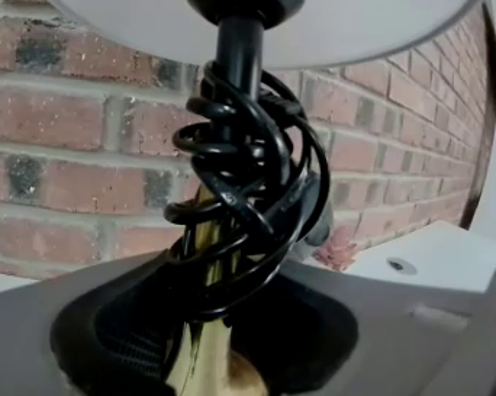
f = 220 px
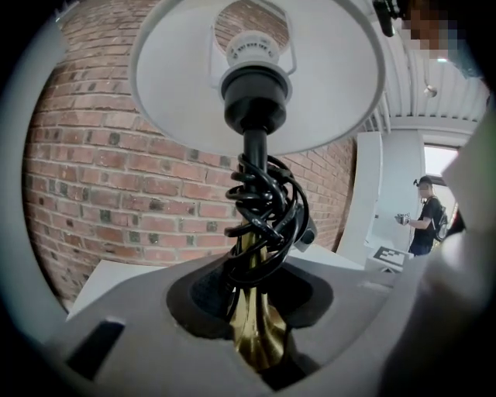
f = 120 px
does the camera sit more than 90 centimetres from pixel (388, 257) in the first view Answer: no
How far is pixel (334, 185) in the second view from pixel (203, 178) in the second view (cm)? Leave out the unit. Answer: 97.5
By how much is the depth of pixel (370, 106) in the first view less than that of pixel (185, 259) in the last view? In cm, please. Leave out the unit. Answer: 8.0
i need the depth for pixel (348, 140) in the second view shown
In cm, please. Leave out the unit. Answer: 92.1
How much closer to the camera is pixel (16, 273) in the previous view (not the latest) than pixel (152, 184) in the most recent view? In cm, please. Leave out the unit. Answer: 13.7
